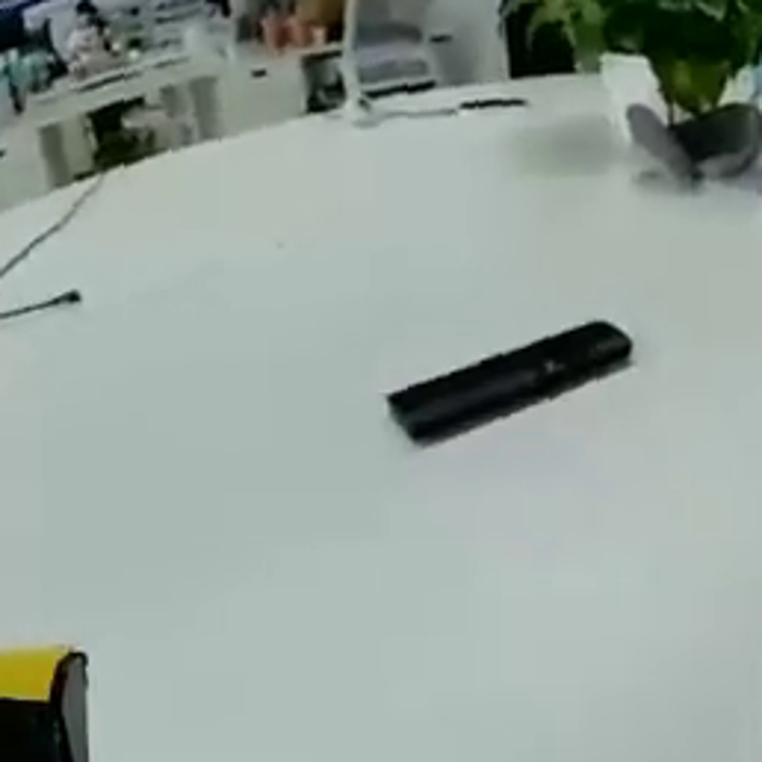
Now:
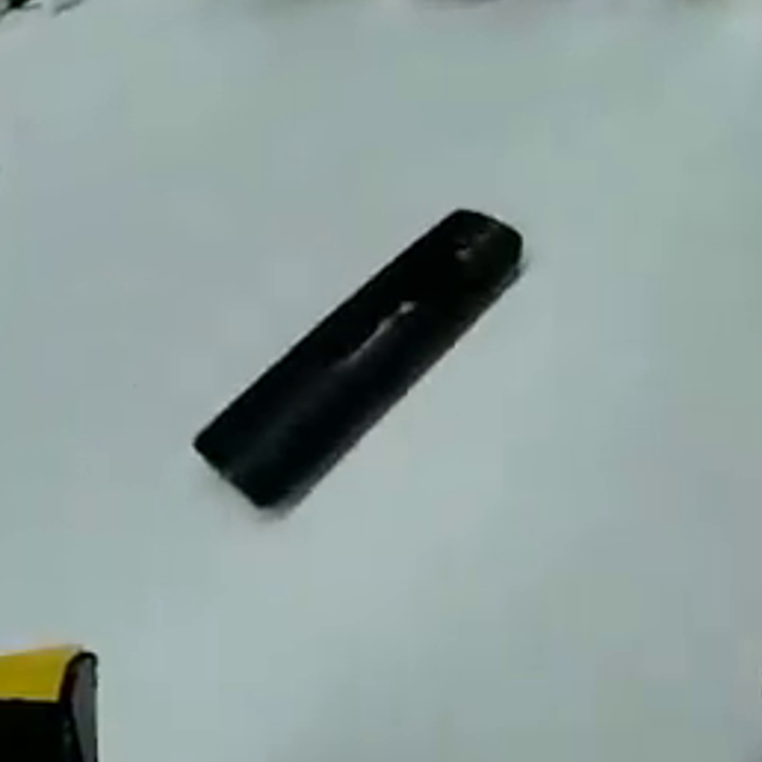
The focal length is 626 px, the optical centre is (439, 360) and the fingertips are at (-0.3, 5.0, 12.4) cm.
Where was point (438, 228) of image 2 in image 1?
[583, 328]
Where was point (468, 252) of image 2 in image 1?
[602, 346]
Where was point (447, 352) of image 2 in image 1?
[566, 397]
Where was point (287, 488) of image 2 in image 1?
[439, 432]
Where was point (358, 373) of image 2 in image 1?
[505, 387]
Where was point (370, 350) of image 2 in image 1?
[518, 380]
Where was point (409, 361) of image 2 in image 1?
[542, 390]
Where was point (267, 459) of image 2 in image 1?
[429, 417]
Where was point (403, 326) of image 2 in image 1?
[544, 373]
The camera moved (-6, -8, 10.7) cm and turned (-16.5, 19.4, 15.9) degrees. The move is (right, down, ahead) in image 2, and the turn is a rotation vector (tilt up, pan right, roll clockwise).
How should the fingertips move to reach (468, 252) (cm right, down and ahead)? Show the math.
Match in image 1: (602, 346)
Lens distortion: small
Corrected for the turn = (602, 346) rotated by (16.5, -19.4, -15.9) degrees = (354, 146)
Parallax in x = 354 - 468 = -114 px
Pixels from centre = 354 - 439 = -85 px
Depth = (focal length * move right - pixels from centre * move ahead) / parallax = (626 * (-6) - (-85) * 10.7) / (-114) = (-3756 - (-909.5)) / (-114) = -2846.5 / (-114) = 25.0 cm
Right of the camera = (x - centre x) * depth / focal length = (468 - 439) * 25.0 / 626 = 1.2 cm
Down from the camera = (y - centre y) * depth / focal length = (252 - 360) * 25.0 / 626 = -4.3 cm
Offset = (right, down, depth) - fingertips = (1.2, -4.3, 25.0) - (-0.3, 5.0, 12.4) = (1.5, -9.3, 12.6) cm
If I closed now, would that point be between the fingertips? no
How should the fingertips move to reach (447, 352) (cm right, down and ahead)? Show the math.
Match in image 1: (566, 397)
Lens distortion: small
Corrected for the turn = (566, 397) rotated by (16.5, -19.4, -15.9) degrees = (333, 208)
Parallax in y = 208 - 352 = -144 px
Pixels from centre = 208 - 360 = -152 px
Depth = (focal length * move down - pixels from centre * move ahead) / parallax = (626 * (-8) - (-152) * 10.7) / (-144) = (-5008 - (-1626.4)) / (-144) = -3381.6 / (-144) = 23.5 cm
Right of the camera = (x - centre x) * depth / focal length = (447 - 439) * 23.5 / 626 = 0.3 cm
Down from the camera = (y - centre y) * depth / focal length = (352 - 360) * 23.5 / 626 = -0.3 cm
Offset = (right, down, depth) - fingertips = (0.3, -0.3, 23.5) - (-0.3, 5.0, 12.4) = (0.6, -5.3, 11.1) cm
If I closed now, would that point be between the fingertips? no
